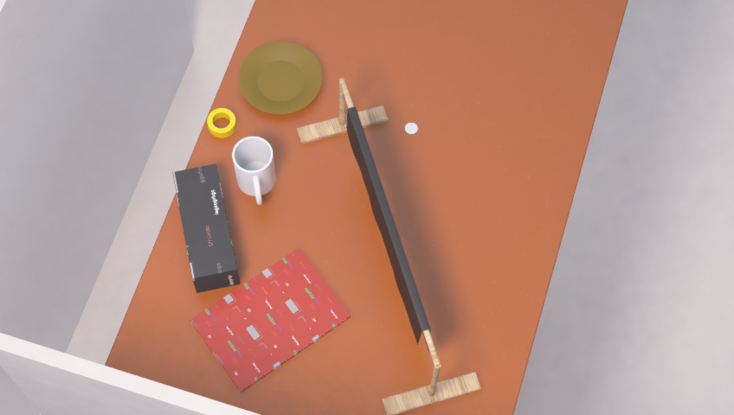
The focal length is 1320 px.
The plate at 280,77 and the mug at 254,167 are 0.6 ft apart.
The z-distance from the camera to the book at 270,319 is 7.2 ft.
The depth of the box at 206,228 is 7.2 ft.
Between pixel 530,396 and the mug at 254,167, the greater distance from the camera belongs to pixel 530,396.
